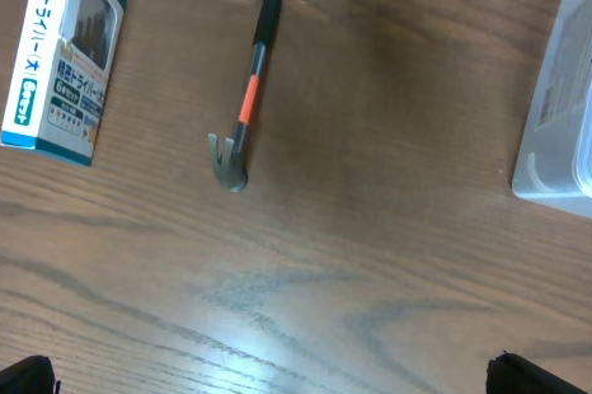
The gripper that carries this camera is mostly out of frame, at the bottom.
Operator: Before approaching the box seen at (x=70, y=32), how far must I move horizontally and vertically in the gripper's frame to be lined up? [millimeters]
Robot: 130 millimeters left and 70 millimeters up
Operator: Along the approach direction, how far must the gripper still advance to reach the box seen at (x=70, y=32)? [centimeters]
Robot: 20.7 centimeters
